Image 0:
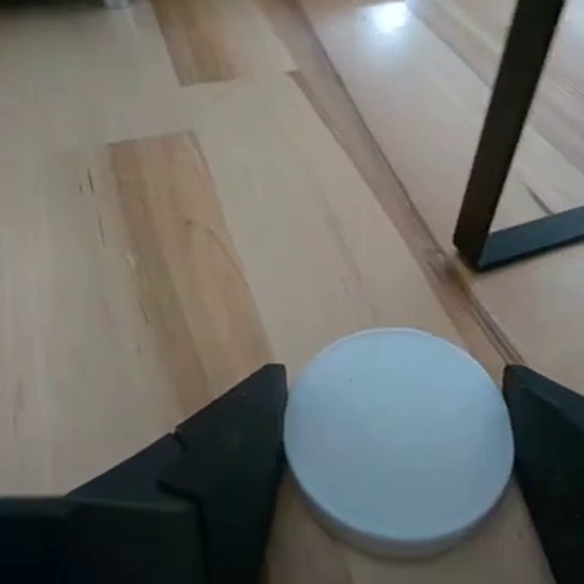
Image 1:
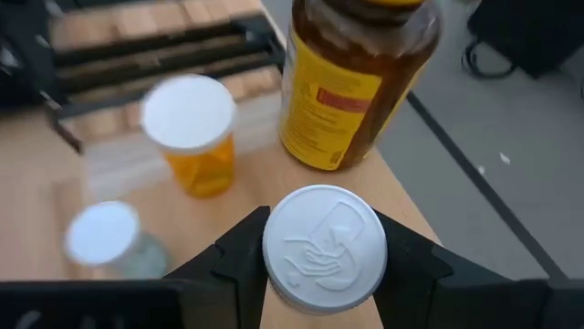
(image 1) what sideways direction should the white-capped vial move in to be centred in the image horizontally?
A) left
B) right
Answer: B
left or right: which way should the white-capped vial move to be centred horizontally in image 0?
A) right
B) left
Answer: B
